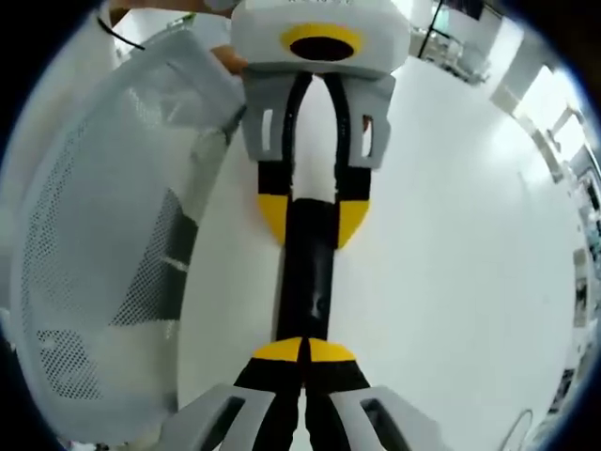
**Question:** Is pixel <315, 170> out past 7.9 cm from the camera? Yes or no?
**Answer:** yes

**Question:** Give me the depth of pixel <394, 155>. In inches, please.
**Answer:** 8.0 in, roughly.

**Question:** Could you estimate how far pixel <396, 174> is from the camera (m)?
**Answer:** Maybe 0.195 m.

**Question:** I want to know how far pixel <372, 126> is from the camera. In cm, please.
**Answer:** 10.3 cm or so.

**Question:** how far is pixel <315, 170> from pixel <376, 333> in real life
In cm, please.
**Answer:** My estimate is 16.3 cm.

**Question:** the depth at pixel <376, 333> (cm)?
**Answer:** About 14.8 cm.

